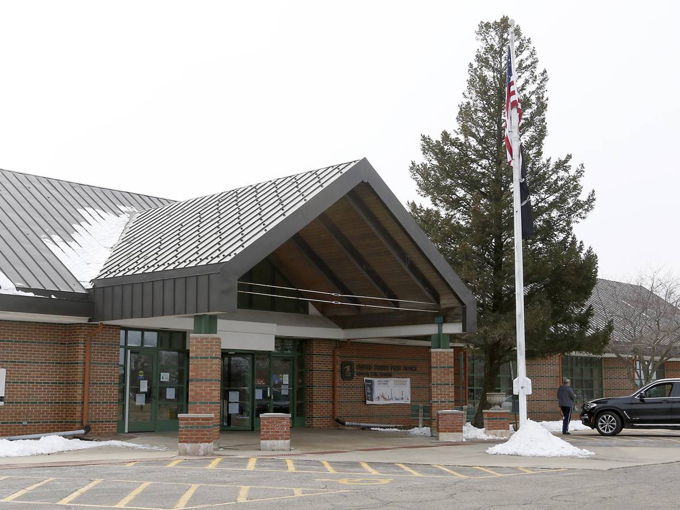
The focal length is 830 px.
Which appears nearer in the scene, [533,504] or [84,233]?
[533,504]

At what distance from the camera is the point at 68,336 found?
20.1 meters

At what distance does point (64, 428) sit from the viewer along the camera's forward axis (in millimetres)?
19799

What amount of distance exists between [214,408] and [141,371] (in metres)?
5.39

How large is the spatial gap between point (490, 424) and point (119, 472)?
12.2 m

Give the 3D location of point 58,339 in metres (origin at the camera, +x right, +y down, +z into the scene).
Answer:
(-6.75, 2.03, 20.02)

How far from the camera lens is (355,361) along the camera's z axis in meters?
26.7

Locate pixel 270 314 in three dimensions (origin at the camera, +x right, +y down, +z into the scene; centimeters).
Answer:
(-196, 168, 2360)

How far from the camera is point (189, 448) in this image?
16.2 meters

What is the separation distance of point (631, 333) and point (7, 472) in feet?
90.4

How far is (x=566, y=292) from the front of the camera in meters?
25.7

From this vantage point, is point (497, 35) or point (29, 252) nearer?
point (29, 252)

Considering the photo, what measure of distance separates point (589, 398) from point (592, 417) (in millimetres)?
13518

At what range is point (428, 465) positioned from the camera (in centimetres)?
1515

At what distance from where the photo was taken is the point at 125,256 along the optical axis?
65.5 feet

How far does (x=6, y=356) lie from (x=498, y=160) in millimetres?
15524

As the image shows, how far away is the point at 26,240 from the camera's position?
2094 centimetres

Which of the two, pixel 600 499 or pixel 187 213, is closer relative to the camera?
pixel 600 499

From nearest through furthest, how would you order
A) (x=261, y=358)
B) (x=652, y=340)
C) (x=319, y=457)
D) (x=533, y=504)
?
(x=533, y=504) → (x=319, y=457) → (x=261, y=358) → (x=652, y=340)

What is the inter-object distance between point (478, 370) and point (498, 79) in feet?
37.2

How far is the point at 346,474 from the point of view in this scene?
13375mm

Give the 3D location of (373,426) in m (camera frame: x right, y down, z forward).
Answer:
(1.07, 5.43, 26.35)

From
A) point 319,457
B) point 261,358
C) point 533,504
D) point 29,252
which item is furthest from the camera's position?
point 261,358
